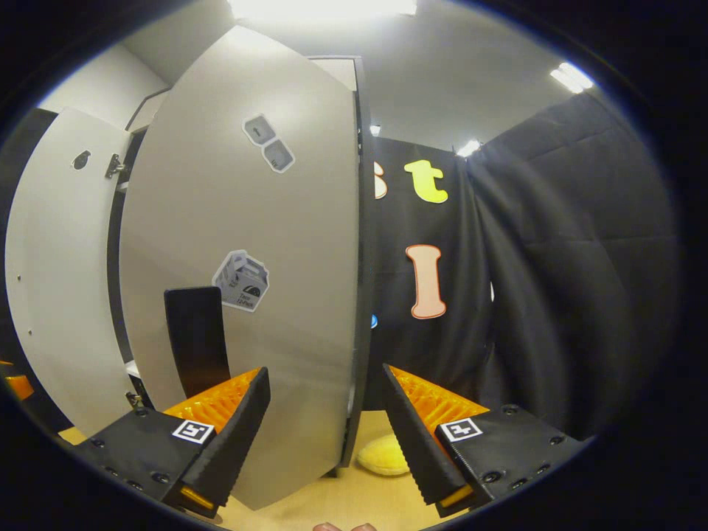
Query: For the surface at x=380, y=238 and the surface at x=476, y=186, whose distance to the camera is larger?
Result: the surface at x=476, y=186
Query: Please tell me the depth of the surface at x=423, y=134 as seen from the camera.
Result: ~1.153 m
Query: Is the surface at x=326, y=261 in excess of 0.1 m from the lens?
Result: yes
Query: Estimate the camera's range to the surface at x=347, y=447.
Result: ~0.310 m
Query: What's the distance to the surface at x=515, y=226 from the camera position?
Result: ~0.784 m
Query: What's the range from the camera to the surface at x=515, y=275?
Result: ~0.780 m
